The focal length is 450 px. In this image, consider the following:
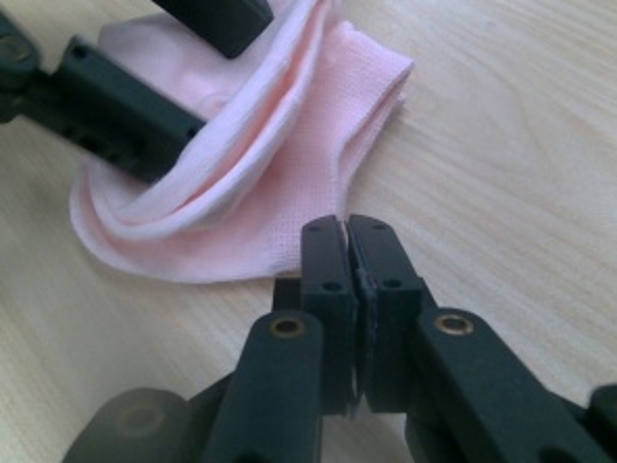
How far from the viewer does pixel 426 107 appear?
0.142 m

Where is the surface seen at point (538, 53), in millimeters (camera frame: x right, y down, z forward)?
(77, -60, 151)

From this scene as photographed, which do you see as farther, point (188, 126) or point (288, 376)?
point (188, 126)

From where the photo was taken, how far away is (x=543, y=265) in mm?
114

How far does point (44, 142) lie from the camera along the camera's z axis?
144 mm

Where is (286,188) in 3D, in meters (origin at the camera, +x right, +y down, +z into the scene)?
(-0.005, -0.010, 0.103)

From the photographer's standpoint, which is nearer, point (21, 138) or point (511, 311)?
point (511, 311)

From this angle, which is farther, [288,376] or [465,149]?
[465,149]

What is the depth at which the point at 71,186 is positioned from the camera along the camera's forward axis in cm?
13.3

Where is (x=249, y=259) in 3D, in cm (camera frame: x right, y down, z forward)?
(-1.4, 0.7, 10.6)

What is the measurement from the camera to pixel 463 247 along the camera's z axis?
0.118m

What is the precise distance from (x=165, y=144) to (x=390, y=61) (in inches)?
2.44

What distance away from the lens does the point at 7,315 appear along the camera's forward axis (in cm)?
11.6

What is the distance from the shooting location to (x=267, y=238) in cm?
10.4

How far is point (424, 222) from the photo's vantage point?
0.399 ft

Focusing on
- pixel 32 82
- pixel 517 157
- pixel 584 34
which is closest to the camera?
pixel 32 82

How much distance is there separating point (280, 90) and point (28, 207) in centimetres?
8.6

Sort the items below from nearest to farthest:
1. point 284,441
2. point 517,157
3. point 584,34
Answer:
1. point 284,441
2. point 517,157
3. point 584,34

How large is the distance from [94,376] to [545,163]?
13.1 cm

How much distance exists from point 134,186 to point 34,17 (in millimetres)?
117

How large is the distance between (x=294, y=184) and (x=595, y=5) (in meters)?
0.138

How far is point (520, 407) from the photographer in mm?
47

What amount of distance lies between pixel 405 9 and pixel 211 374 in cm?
14.2
